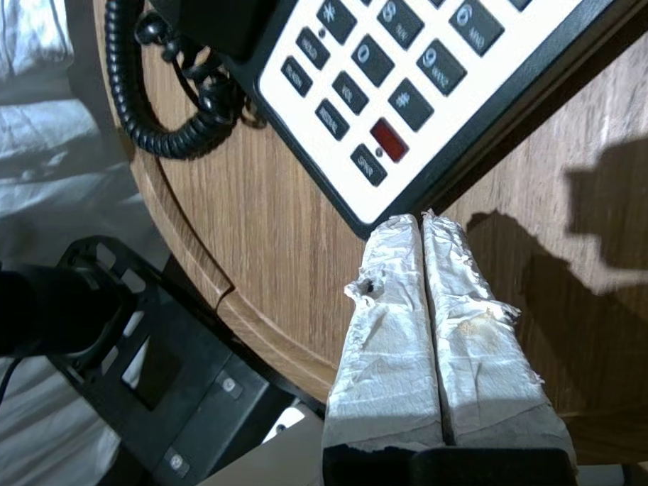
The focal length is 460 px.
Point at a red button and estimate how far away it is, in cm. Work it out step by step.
Position in the image: (385, 135)
Opposite edges: (375, 125), (402, 156)
Size in the image = √((402 − 375)² + (156 − 125)²) = 41 px
Actual size ≈ 1.4 cm
Depth = focal length × actual size / size in the image = 460 × 1.4 / 41 = 15.7 cm
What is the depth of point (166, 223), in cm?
25.5
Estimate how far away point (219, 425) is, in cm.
42.6
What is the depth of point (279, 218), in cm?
23.1
